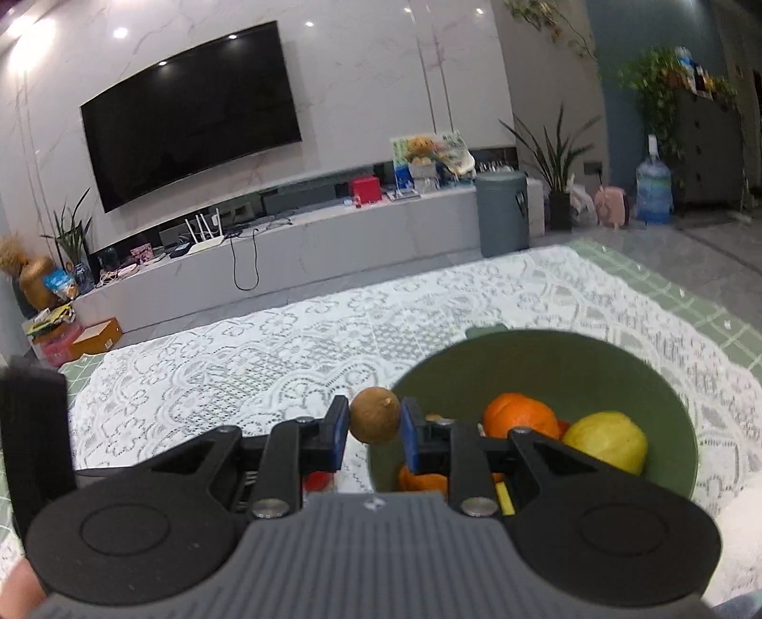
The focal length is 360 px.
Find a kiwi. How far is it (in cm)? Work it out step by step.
Pixel: (375, 415)
Opposite edges: (374, 445), (375, 386)
Size in the image = √((375 - 374)² + (445 - 386)²) = 59 px
True size ≈ 2.4 cm
Depth = focal length × true size / size in the image = 360 × 2.4 / 59 = 14.6 cm
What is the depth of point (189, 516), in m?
0.049
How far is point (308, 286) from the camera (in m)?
1.747
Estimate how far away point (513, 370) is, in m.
0.264
